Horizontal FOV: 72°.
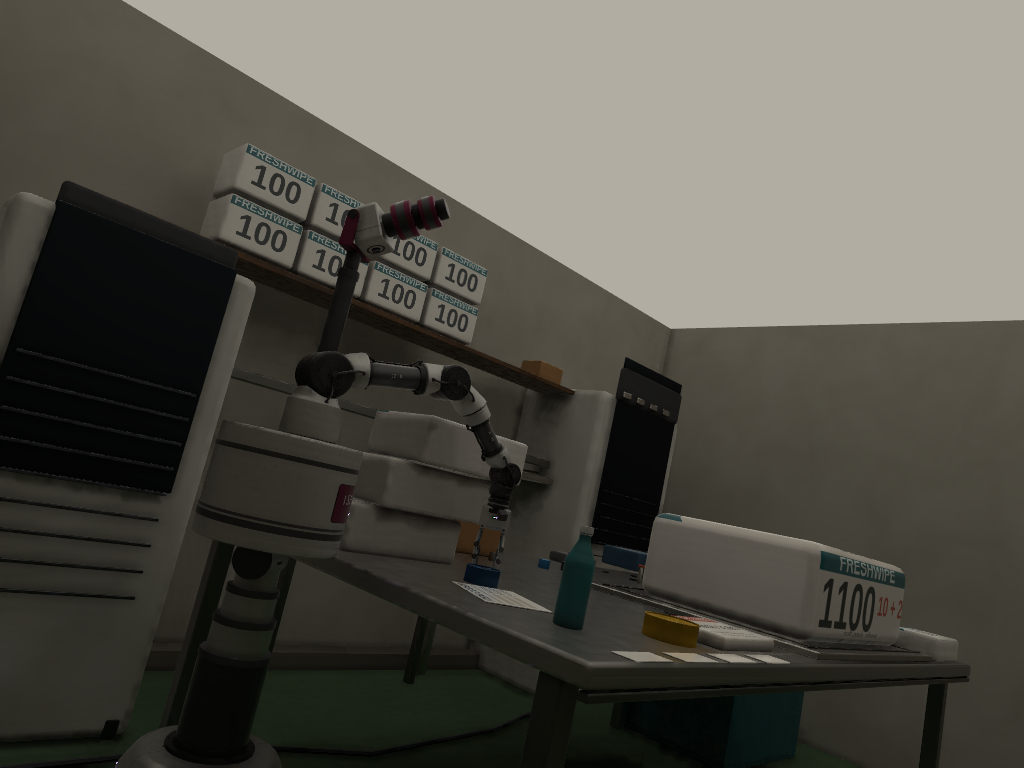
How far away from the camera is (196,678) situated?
158.2 cm

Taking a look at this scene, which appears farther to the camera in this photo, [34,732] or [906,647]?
[906,647]

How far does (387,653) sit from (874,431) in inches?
136.48

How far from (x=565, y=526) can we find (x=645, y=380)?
109.7 cm

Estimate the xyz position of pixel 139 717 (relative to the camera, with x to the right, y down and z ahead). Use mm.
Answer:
(-1404, 1257, 2668)

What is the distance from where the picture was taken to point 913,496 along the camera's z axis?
450.5cm

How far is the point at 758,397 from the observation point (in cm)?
542.9

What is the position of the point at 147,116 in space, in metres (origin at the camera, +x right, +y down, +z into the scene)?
(-1.658, -1.217, 3.220)

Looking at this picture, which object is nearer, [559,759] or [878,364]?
[559,759]

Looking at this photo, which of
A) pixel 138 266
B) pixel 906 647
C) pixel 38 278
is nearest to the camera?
pixel 38 278

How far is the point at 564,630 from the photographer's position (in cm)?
148.8

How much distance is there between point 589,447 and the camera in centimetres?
442.1

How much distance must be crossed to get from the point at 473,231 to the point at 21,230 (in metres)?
2.749

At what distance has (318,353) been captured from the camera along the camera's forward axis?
172.0 centimetres

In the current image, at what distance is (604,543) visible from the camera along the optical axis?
4.431 m

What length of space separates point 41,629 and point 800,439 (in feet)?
15.082

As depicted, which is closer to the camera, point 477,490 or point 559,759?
point 559,759

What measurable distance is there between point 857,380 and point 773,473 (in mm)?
876

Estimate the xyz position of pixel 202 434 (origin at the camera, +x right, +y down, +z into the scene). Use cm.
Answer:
(-114.0, 18.6, 260.7)

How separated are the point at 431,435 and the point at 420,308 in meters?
1.841

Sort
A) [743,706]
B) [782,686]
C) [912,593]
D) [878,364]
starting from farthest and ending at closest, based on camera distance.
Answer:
1. [878,364]
2. [912,593]
3. [743,706]
4. [782,686]

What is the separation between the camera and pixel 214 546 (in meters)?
2.368

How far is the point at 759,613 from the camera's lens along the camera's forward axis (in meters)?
2.203
